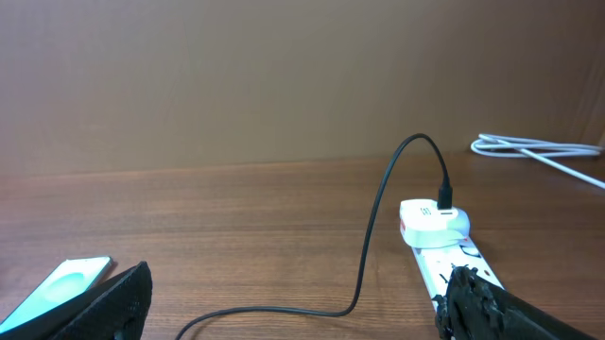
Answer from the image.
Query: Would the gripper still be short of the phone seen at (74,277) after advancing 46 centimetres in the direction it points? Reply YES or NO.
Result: NO
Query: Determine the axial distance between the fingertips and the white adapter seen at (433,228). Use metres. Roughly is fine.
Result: ~0.20 metres
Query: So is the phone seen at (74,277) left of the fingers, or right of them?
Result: left
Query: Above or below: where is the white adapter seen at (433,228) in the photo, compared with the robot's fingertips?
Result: above
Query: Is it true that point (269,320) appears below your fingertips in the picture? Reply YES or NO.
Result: YES
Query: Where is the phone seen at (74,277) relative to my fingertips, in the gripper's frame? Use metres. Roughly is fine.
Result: 0.26 metres to the left, then 0.19 metres down, then 0.20 metres forward
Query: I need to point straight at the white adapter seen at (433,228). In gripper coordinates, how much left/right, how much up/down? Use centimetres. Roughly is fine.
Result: 14 centimetres to the right, then 12 centimetres down
